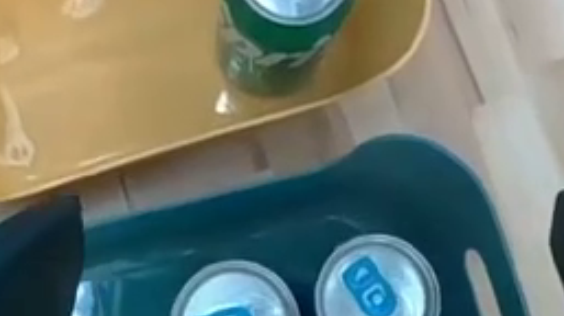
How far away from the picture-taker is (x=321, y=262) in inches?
16.78

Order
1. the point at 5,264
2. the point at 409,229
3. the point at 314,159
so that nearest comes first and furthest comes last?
the point at 5,264, the point at 409,229, the point at 314,159

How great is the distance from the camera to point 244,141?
43.7 centimetres

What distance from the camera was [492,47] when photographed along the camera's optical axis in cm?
46.6

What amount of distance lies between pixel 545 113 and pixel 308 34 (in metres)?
0.21

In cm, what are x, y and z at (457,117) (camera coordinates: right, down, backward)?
(11.1, -2.6, -45.5)

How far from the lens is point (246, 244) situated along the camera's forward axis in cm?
42.2

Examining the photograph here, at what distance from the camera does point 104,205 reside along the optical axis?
421 mm

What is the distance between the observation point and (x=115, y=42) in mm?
433

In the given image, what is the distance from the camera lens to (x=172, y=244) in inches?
16.30

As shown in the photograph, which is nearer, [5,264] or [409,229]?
[5,264]

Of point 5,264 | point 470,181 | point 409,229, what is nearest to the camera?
point 5,264

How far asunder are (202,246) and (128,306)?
53 millimetres

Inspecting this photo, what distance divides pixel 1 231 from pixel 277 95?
0.34 meters

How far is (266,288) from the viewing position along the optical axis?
0.962 feet

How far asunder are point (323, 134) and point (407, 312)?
0.550 ft

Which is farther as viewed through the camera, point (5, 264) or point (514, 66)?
point (514, 66)

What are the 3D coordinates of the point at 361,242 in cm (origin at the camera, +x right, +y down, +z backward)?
(3.2, 3.4, -29.9)

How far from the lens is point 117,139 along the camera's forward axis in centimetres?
42.3

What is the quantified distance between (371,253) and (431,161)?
6.2 centimetres

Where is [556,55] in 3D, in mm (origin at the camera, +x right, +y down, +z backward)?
(180, -68, -469)

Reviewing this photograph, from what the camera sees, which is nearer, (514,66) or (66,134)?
(66,134)

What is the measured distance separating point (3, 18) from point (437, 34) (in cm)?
27.4
